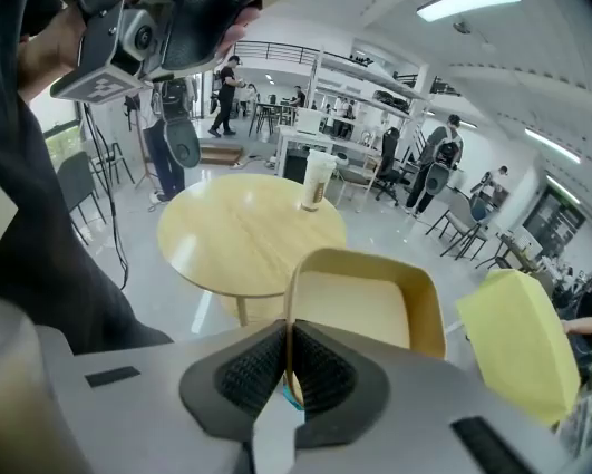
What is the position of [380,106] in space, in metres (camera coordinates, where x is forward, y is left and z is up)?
(2.186, -1.399, 2.130)

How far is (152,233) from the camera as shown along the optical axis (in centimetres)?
123.3

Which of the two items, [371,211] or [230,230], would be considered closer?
[230,230]

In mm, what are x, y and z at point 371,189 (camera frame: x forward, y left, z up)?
(2965, -1432, 902)

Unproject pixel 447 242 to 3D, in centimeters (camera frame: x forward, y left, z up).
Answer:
(210.1, -234.2, -8.6)

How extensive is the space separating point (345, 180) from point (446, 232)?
7.104 feet

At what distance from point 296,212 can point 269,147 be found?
10.528 feet

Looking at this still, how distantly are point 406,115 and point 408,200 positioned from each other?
146.2cm

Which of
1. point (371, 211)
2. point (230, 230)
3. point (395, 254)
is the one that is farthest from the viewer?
point (371, 211)

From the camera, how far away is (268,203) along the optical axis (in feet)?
1.845

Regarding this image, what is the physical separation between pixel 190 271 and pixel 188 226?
15.2 cm

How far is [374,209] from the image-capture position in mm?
2325

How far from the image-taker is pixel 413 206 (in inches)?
105.45

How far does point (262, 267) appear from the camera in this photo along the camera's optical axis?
366 millimetres

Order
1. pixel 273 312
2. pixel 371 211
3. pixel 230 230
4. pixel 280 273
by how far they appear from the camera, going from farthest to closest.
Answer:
pixel 371 211, pixel 273 312, pixel 230 230, pixel 280 273

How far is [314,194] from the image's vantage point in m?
0.514

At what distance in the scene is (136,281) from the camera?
0.907 metres

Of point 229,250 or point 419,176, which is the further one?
point 419,176

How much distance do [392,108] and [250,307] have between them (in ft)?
10.750

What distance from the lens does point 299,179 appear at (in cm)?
209.9

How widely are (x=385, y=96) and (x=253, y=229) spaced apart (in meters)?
3.190

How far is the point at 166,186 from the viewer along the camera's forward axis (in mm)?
1436

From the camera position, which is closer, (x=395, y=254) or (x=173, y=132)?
(x=173, y=132)
